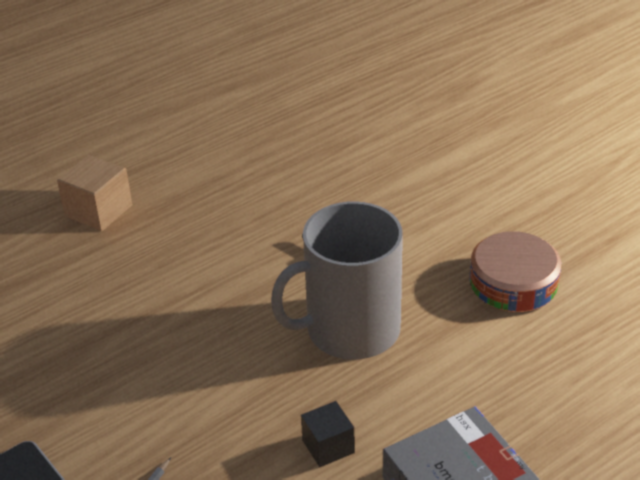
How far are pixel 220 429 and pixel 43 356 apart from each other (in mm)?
192

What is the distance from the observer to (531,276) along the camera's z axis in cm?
108.7

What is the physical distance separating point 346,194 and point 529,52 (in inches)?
14.22

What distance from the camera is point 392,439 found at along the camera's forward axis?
3.245 feet

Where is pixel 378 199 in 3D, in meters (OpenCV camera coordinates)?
(0.062, -0.043, 1.238)

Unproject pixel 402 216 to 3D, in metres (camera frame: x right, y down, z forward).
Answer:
(0.086, -0.024, 1.215)

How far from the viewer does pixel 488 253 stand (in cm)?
111.4

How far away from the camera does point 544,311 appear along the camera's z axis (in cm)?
110.1

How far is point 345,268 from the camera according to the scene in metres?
0.990

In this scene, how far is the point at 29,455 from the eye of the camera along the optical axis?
3.205 feet

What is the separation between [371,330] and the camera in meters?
1.041

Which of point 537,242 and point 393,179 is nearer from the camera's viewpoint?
point 537,242

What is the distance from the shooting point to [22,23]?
154.5 cm

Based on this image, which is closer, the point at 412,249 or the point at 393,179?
the point at 412,249

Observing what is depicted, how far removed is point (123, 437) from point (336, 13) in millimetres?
740

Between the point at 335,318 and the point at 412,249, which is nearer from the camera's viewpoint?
the point at 335,318

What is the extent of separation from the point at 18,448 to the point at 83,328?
0.154 m
